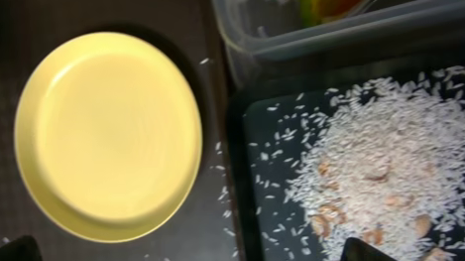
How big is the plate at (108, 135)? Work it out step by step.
True size ≈ 19.0 cm
Edges: (108, 33), (108, 241)
Size in pixels = 241 − 33 = 208 px
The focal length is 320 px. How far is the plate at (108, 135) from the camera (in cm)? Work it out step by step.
Depth = focal length × true size / size in pixels = 320 × 19.0 / 208 = 29.2 cm
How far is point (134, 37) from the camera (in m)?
0.289
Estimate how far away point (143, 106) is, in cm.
28.9
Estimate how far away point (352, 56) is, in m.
0.237
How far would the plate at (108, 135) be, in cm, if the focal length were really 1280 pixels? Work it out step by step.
Depth = focal length × true size / size in pixels = 1280 × 19.0 / 208 = 116.9 cm
